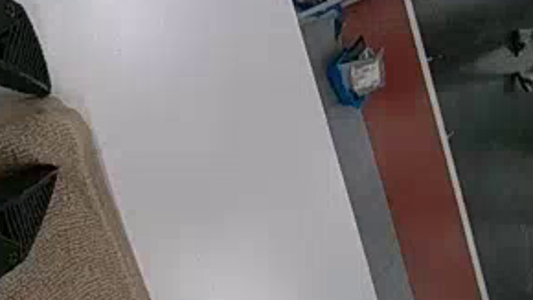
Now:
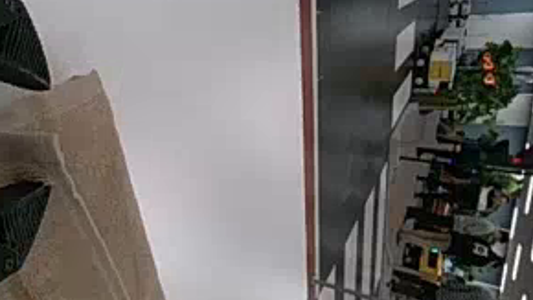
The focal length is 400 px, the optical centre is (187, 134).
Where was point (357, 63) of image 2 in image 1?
[501, 109]
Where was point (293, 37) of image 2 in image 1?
[296, 78]
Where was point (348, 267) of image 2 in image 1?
out of view
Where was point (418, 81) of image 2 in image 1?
out of view
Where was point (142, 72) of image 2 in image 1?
out of view
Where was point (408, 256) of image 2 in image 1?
out of view
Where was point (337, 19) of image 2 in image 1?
[458, 62]
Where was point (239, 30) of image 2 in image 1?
[123, 76]
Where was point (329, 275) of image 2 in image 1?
out of view
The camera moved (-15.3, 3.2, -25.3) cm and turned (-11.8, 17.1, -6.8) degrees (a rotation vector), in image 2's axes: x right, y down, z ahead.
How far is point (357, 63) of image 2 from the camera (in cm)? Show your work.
Same point in image 1: (501, 109)
Lens distortion: small
Without the rotation = (501, 109) rotated by (11.8, -17.1, 6.8) degrees = (351, 61)
Parallax in x = 351 - 357 = -6 px, too small to triangulate
Depth by eye ~ 418.5 cm
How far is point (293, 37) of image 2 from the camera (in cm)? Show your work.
Same point in image 1: (296, 78)
Lens distortion: small
Without the rotation = (296, 78) rotated by (11.8, -17.1, 6.8) degrees = (187, 0)
Parallax in x = 187 - 293 = -106 px
Pixels from centre = 187 - 187 = 0 px
Depth = (focal length * move right - pixels from centre * move ahead) / parallax = (400 * (-15.3) - 0 * (-25.3)) / (-106) = (-6120 - 0) / (-106) = -6120 / (-106) = 57.7 cm
